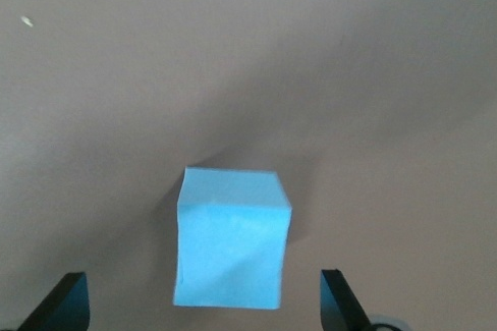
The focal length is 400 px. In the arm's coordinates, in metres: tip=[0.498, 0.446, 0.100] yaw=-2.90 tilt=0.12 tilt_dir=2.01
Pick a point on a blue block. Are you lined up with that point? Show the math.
Blue block: at (233, 213)
Going straight down, the gripper lands at: (206, 244)
Gap right in the image ≈ 0.014 m
Gap up in the image ≈ 0.016 m
Image right, in the arm's axes = (cos(yaw), sin(yaw)) = (cos(-2.90), sin(-2.90)) = (-0.971, -0.239)
Image up, in the arm's axes = (-sin(yaw), cos(yaw)) = (0.239, -0.971)
Move = gap right × image right + gap up × image up = 0.014 × (-0.971, -0.239) + 0.016 × (0.239, -0.971) = (-0.010, -0.019) m
Target = tip + move = (0.498, 0.446) + (-0.010, -0.019) = (0.488, 0.427) m
Length of the move = √((-0.010)² + (-0.019)²) = 0.021 m
Lined up (within 0.02 m)? 0.021 ≥ 0.02, so no
